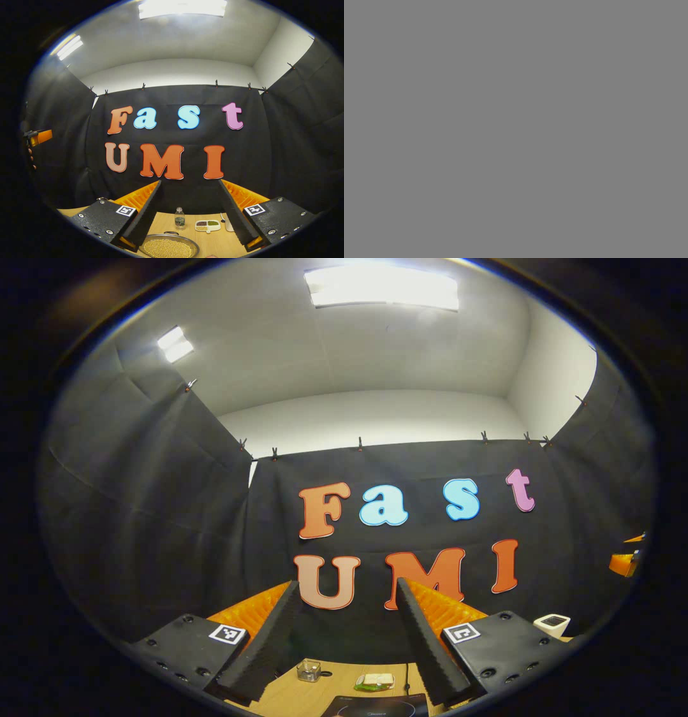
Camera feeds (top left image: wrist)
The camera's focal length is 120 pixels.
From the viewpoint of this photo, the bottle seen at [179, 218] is 16.6 inches away.
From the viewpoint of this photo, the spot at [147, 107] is 38.4 inches away.
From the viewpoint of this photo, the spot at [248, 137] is 30.0 inches away.
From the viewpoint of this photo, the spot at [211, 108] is 34.5 inches away.
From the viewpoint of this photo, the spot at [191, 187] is 28.2 inches away.
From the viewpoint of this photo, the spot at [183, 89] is 38.1 inches away.
